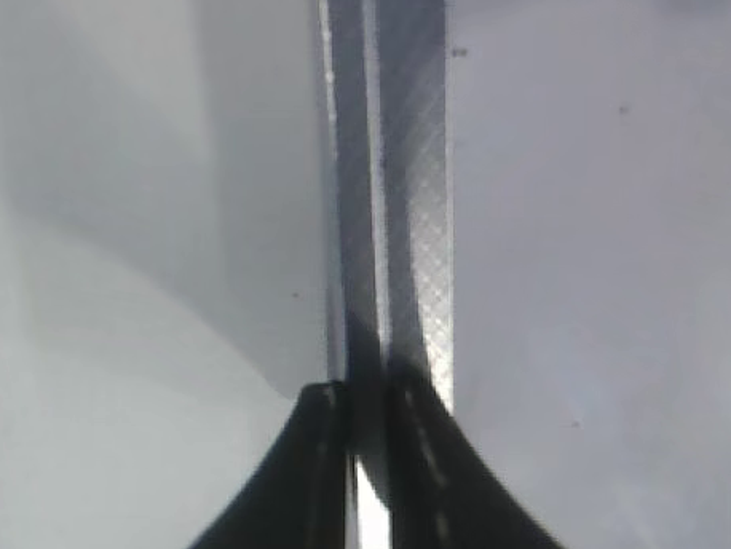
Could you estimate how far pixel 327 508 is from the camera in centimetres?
8.8

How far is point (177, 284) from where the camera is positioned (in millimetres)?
135

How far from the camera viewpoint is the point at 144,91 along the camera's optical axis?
120mm

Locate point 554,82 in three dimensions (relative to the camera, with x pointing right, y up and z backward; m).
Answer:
(0.032, 0.032, -0.131)

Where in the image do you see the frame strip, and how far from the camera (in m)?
(395, 120), 0.125 m

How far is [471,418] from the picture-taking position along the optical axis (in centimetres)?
15.6

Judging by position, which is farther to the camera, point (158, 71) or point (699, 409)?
point (699, 409)

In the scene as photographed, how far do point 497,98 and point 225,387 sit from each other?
0.071 metres

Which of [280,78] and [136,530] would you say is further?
[136,530]

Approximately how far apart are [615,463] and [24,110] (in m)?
0.131

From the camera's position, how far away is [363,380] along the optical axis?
0.135 m

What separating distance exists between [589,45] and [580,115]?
1.2 centimetres

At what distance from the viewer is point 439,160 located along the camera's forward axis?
0.130m

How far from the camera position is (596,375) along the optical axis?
157 millimetres

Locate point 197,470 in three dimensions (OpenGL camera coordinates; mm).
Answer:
(-32, -37, -153)

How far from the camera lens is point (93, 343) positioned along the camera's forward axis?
138 millimetres
